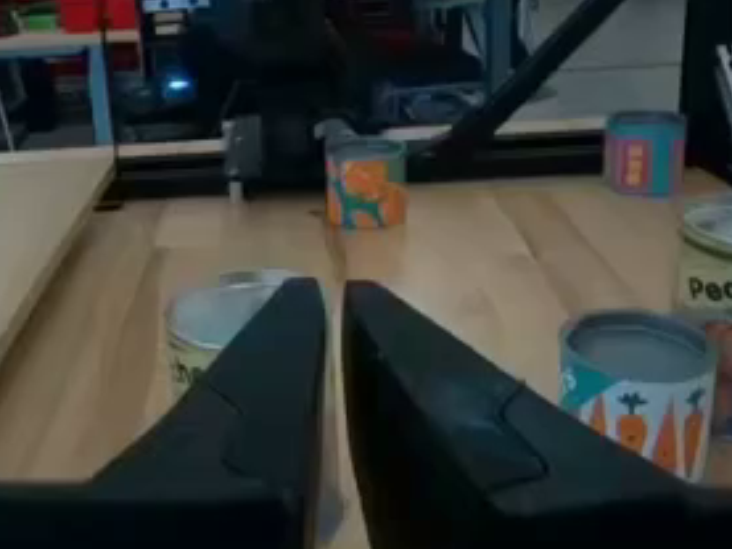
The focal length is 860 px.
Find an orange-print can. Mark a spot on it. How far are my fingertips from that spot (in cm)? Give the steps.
Where the fingertips would meet: at (346, 330), depth: about 11.0 cm
Orange-print can: at (363, 159), depth: about 66.3 cm
Forward = object depth - fingertip depth = 66.3 - 11.0 = 55.3 cm
Right of the fingertips: about 6.4 cm
Down from the fingertips: about -3.5 cm
Total distance = sqrt(forward^2 + right^2 + down^2) = sqrt(55.3^2 + 6.4^2 + (-3.5)^2) = 55.8 cm
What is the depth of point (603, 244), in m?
0.622
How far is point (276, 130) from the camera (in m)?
0.756
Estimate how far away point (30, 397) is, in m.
0.469
